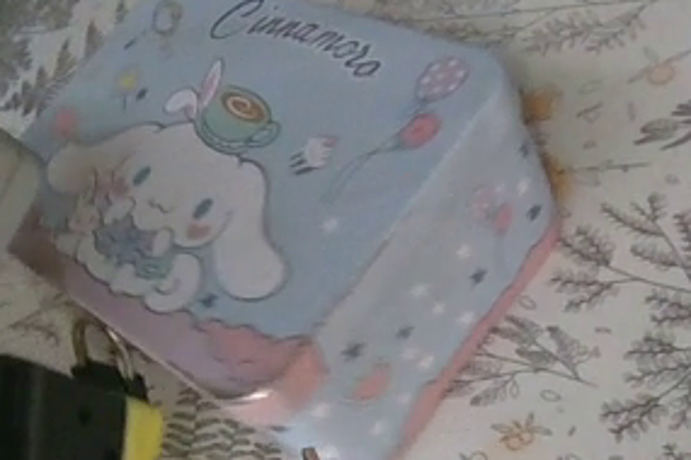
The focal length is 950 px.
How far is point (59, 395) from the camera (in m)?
0.275
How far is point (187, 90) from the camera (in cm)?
32.3
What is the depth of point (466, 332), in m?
0.309
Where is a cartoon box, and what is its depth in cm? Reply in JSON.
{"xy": [323, 202], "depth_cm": 27.4}
